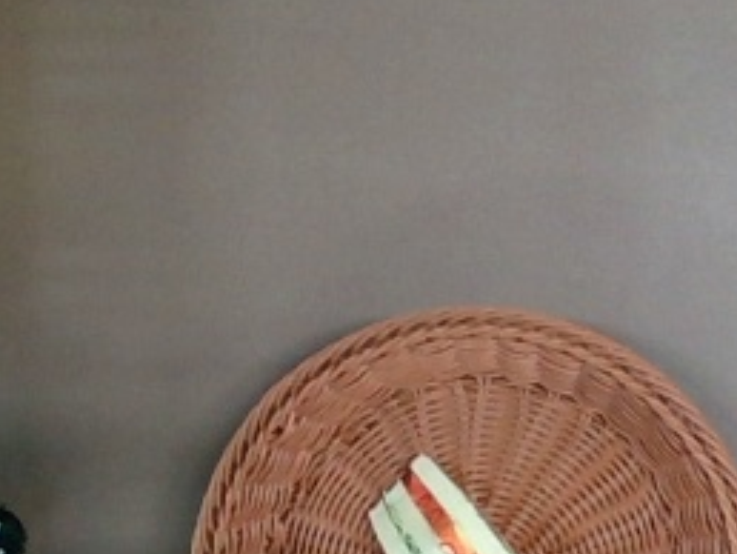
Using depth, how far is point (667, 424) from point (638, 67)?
19.1 centimetres
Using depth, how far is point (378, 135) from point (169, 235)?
12.6 centimetres
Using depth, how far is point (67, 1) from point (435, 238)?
23.4 centimetres
